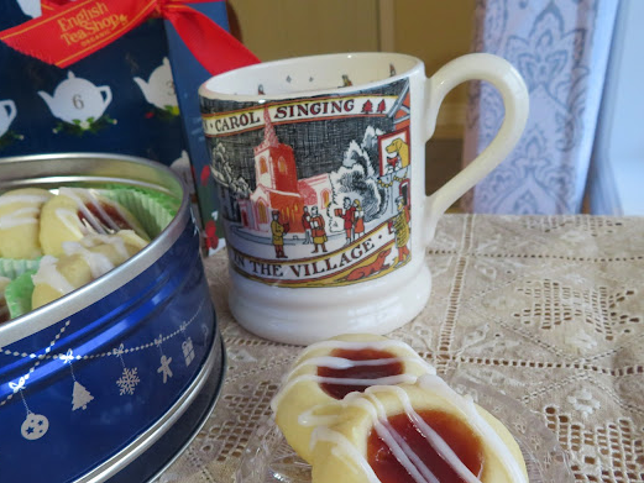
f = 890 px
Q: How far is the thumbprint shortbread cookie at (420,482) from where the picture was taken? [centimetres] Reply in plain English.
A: That's 25.2 cm.
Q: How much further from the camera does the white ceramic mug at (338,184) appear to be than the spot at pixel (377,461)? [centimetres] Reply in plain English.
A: My estimate is 7.0 cm.
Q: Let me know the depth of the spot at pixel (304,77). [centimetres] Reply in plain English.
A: 37.1 cm.
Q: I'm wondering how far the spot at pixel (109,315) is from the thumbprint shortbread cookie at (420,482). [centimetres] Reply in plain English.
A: About 10.6 cm apart.
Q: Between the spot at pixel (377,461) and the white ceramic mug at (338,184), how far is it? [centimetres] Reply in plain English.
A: Around 11.4 cm.
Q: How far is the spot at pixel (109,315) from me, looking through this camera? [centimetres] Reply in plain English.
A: About 27.7 cm from the camera.
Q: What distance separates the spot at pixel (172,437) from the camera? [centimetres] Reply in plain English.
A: That's 31.1 cm.
